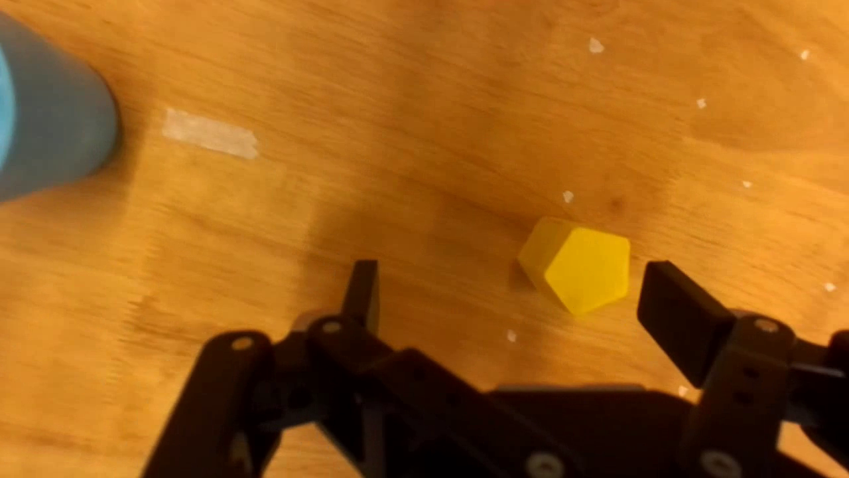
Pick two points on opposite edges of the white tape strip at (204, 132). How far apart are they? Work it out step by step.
Actual size ≈ 4.5 cm
Edge pixels: (162, 122), (257, 146)
Size in pixels = √((257 − 162)² + (146 − 122)²) = 98 px
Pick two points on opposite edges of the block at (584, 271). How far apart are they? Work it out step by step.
Actual size ≈ 5.5 cm
Edge pixels: (519, 253), (628, 284)
Size in pixels = √((628 − 519)² + (284 − 253)²) = 113 px
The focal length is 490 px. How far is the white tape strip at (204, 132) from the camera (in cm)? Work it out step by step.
Distance = focal length × actual size / size in pixels = 490 × 4.5 / 98 = 22.5 cm
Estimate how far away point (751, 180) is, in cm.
26.9
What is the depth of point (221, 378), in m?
0.094
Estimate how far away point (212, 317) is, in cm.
24.9
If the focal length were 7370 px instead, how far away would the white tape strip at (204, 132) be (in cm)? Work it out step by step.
Distance = focal length × actual size / size in pixels = 7370 × 4.5 / 98 = 338.4 cm
